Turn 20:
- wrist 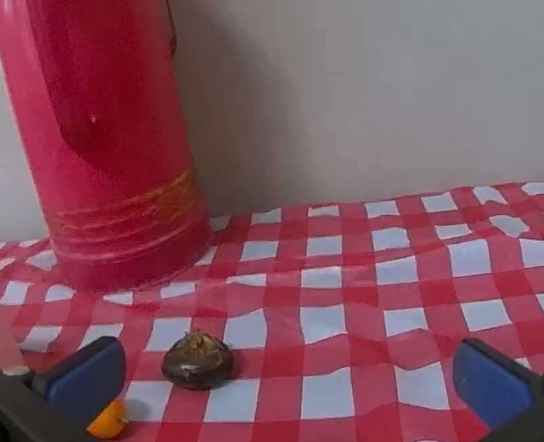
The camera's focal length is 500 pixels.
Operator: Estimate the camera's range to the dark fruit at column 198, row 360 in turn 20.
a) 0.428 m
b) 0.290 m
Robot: b)
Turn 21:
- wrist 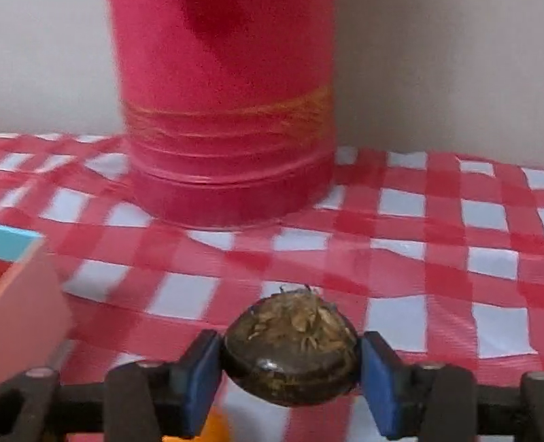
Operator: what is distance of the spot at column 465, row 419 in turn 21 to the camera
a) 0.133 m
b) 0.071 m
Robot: b)
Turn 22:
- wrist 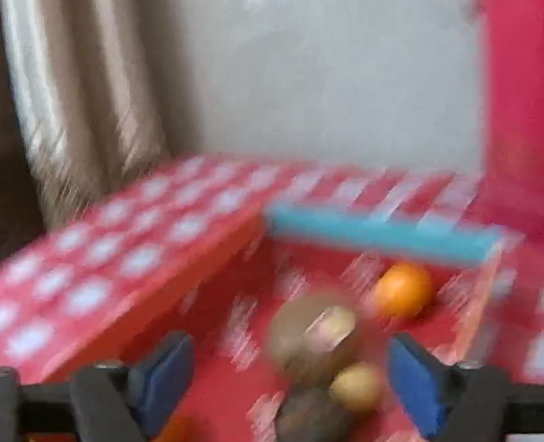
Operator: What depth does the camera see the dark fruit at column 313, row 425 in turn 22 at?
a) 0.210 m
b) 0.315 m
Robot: a)
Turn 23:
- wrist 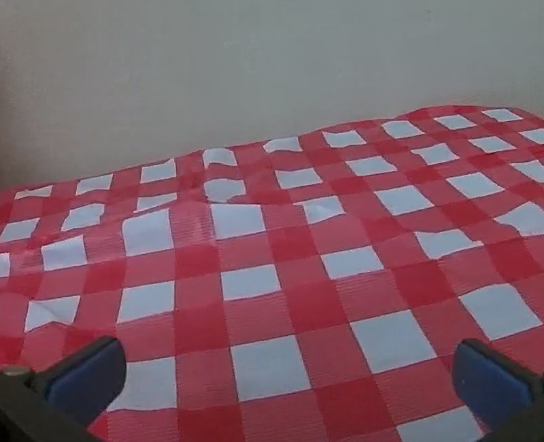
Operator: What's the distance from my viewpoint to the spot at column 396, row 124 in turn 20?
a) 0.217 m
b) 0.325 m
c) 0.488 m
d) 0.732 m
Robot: c)
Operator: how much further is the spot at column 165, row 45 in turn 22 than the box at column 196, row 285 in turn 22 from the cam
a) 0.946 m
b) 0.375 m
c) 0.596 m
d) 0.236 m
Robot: b)
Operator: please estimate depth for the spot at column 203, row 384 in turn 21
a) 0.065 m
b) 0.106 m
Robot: b)
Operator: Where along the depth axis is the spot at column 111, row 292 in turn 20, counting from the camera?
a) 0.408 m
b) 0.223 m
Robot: a)
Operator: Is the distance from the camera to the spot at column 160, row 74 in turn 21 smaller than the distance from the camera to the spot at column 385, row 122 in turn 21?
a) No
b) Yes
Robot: b)
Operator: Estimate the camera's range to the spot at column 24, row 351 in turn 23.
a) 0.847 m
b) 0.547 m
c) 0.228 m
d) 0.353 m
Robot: c)
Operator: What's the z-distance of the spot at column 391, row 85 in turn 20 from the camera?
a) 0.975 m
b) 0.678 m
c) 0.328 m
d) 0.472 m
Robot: d)
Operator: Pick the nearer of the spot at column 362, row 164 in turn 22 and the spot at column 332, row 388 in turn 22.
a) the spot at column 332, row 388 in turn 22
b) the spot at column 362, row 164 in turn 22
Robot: a)
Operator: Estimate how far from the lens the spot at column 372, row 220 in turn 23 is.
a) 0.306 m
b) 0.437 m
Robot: a)
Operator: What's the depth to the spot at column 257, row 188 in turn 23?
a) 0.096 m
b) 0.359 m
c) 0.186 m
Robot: b)
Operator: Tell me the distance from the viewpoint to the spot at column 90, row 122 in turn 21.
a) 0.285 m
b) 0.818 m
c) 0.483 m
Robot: c)
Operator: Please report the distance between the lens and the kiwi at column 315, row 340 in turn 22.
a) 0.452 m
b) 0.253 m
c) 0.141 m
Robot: b)
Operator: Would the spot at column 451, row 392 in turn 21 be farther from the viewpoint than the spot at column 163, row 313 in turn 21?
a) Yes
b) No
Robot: b)
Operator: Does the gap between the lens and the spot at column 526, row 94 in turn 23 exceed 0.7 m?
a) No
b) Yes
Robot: a)
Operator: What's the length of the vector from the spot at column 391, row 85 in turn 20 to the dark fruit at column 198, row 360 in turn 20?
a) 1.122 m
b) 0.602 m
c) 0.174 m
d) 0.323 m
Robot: d)
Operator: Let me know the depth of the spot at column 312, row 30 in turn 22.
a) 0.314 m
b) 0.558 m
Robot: b)
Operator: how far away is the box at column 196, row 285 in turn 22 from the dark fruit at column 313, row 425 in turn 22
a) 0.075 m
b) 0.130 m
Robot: b)
